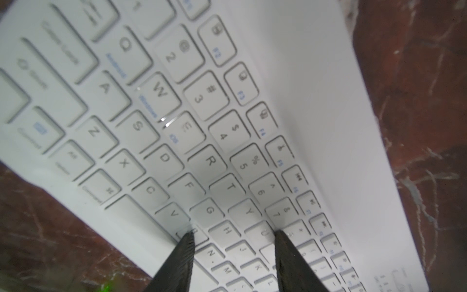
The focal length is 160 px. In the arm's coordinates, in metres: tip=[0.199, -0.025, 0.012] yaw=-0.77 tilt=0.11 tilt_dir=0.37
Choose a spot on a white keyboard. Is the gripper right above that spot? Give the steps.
White keyboard: at (137, 104)
Where the gripper would land: (233, 238)
Error right in the picture ≈ -0.040 m
Error up in the picture ≈ 0.073 m
Picture right, in the arm's axes = (cos(yaw), sin(yaw)) = (cos(-0.77), sin(-0.77)) = (0.718, -0.696)
Picture up, in the arm's axes = (-sin(yaw), cos(yaw)) = (0.696, 0.718)
Move = error right · picture right + error up · picture up = -0.040 · (0.718, -0.696) + 0.073 · (0.696, 0.718) = (0.022, 0.080) m
Target = tip + move = (0.199, -0.025) + (0.022, 0.080) = (0.221, 0.055) m
Distance to move = √(0.022² + 0.080²) = 0.083 m
Lined up (within 0.02 m)? 0.083 ≥ 0.02, so no
